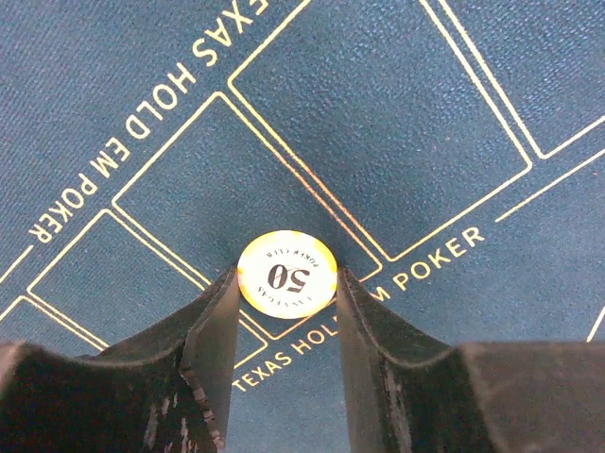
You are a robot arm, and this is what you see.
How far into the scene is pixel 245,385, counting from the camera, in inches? about 7.0 inches
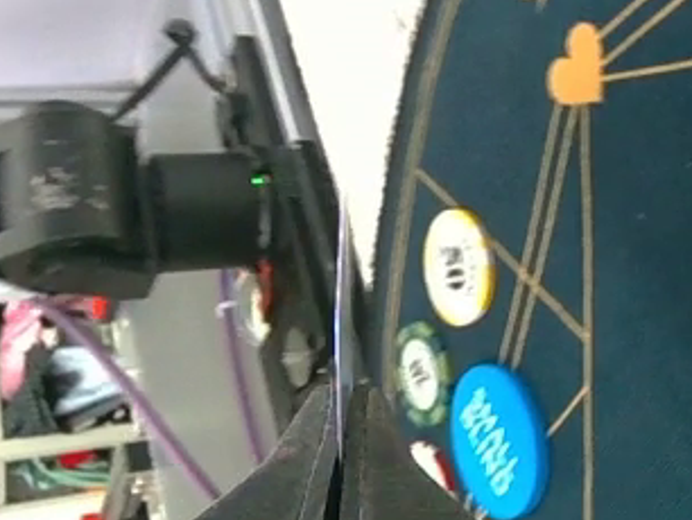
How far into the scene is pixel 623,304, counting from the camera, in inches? about 9.1 inches
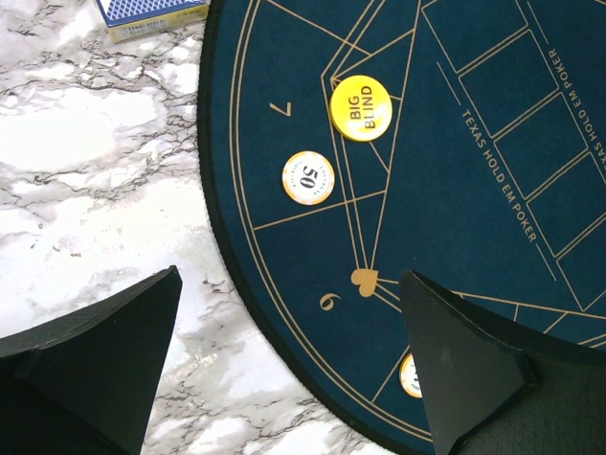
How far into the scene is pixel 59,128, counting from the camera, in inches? about 9.8 inches
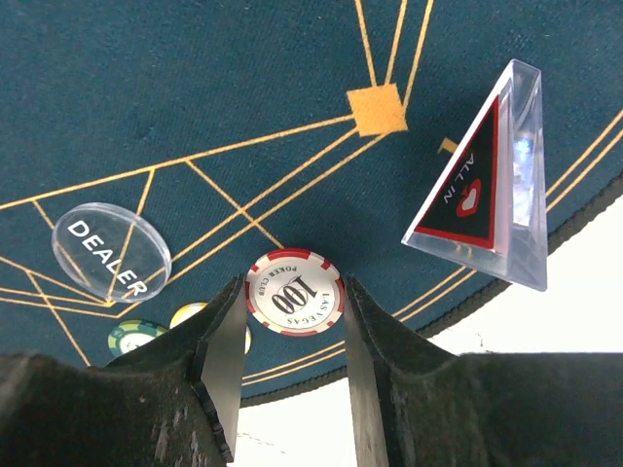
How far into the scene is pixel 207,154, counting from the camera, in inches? about 5.5 inches
